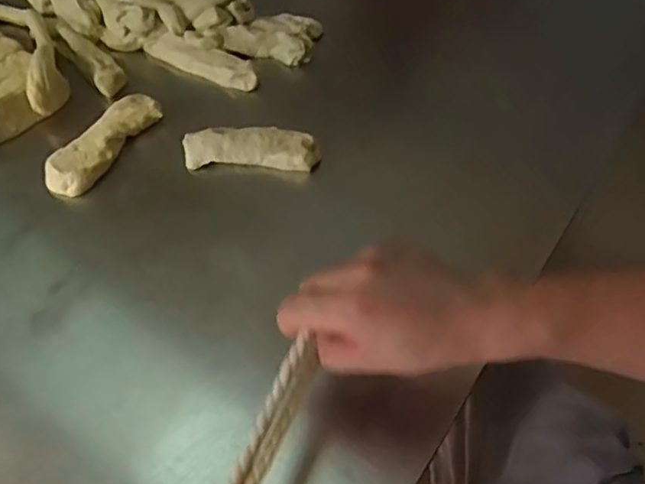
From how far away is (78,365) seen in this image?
0.526 meters

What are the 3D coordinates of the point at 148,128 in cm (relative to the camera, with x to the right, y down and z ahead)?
(-19.3, -12.6, 69.3)

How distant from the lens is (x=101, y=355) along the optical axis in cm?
53.4

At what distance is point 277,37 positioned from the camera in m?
0.751

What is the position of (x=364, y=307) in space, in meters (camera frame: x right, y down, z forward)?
(0.027, 0.042, 0.388)

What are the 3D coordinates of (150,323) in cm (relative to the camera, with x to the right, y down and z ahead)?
(-15.5, 7.3, 55.7)

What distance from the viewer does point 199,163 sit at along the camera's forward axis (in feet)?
2.136

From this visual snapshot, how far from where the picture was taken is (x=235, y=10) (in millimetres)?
761

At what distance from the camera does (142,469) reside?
18.56 inches

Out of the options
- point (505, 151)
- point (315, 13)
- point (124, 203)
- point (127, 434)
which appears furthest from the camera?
point (505, 151)

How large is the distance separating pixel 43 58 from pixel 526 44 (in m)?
0.734

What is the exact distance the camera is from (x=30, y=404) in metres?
0.500

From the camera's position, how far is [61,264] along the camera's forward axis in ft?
1.912

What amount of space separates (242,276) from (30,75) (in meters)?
0.322

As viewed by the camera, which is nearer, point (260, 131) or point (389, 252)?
point (389, 252)

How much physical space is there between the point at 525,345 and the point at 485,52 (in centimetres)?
79.8

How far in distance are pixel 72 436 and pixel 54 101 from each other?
38.2 centimetres

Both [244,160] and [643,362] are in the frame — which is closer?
[643,362]

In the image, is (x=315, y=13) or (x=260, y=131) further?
(x=315, y=13)

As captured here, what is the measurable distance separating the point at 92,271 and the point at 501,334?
0.382 meters

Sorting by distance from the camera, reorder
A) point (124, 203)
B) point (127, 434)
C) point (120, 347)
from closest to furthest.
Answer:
1. point (127, 434)
2. point (120, 347)
3. point (124, 203)

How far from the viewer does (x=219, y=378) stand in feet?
1.712

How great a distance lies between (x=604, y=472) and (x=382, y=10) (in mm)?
881
